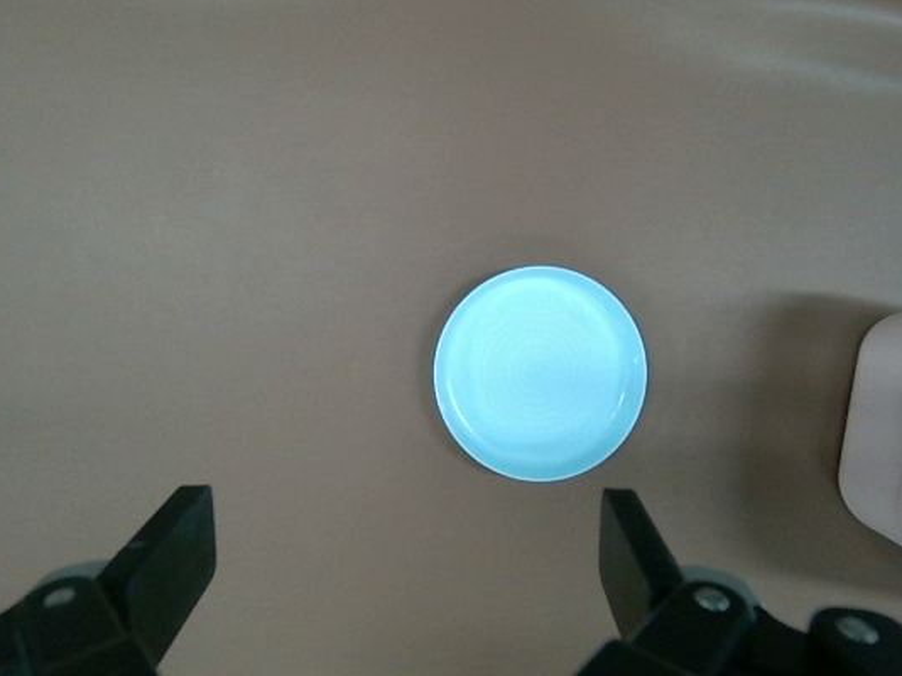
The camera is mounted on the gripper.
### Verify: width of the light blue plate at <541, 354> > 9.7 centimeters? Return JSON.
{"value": true}

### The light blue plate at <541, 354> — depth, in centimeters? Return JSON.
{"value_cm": 58.2}

